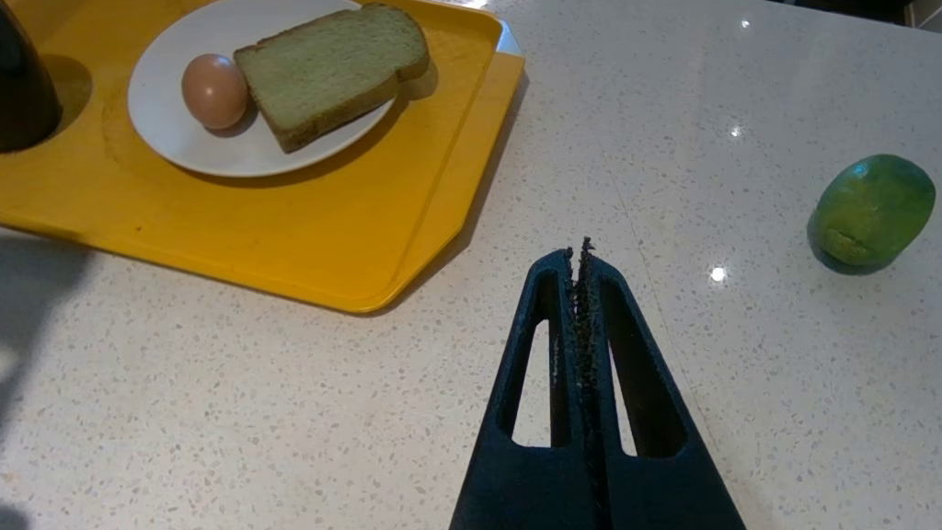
- Consider the lime. Is the tray at (323, 235) to its right or its left in the image?
a. right b. left
- b
- To reach the plate at (241, 18), which way would the lime need to slide across the image, right or left?
a. left b. right
- a
- Does the tray at (323, 235) need to move down or up in the image so that it reaches the plate at (241, 18)?
a. up b. down
- a
